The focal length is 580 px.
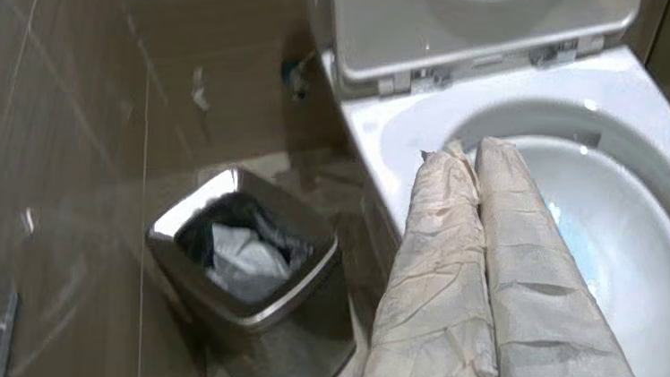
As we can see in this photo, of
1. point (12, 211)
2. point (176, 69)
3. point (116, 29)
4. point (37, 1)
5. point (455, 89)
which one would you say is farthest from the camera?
point (176, 69)

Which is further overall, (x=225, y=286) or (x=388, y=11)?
(x=225, y=286)

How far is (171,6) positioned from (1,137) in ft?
1.78

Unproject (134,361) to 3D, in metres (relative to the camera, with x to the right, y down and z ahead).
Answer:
(-0.224, 0.198, 0.700)

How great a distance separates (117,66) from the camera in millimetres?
870

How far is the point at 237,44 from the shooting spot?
1.05m

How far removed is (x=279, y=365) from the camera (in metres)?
0.81

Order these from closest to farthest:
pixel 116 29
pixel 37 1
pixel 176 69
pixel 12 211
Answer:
pixel 12 211, pixel 37 1, pixel 116 29, pixel 176 69

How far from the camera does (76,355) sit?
558mm

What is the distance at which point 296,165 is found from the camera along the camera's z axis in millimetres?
1255

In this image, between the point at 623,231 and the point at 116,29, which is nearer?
the point at 623,231

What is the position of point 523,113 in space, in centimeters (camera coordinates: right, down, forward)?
(24.7, -9.8, 73.3)

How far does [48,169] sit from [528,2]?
54.8cm

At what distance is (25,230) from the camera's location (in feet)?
1.68

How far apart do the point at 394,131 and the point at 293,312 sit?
0.841 feet

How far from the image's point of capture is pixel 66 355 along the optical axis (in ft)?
1.77

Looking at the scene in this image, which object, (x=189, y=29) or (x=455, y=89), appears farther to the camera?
(x=189, y=29)

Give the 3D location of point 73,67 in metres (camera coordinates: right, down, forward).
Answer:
(-0.284, -0.134, 0.691)

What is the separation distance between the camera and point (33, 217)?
53.0 centimetres

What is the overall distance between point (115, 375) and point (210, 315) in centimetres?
13.4

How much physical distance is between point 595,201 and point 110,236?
60.6cm

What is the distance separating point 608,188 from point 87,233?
2.047ft

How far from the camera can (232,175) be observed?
0.85 metres
